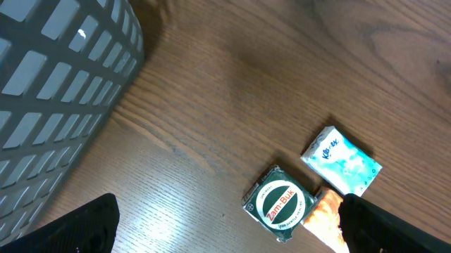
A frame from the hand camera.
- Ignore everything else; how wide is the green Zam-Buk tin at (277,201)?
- Around 6.5 centimeters
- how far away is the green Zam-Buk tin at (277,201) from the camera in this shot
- Around 26.1 centimeters
